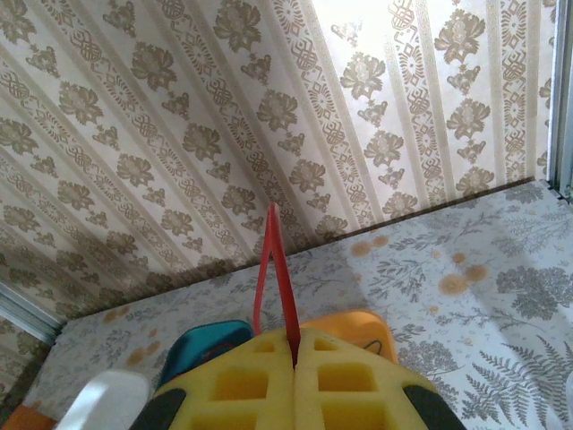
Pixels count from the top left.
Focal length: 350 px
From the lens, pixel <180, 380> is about 6.6 cm away.
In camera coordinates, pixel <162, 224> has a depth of 70.7 cm.
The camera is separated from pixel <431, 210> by 68.9 cm.
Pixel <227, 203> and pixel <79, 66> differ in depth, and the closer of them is pixel <79, 66>.
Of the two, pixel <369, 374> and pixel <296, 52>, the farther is pixel <296, 52>.
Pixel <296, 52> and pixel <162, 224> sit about 42.2 cm from each other.
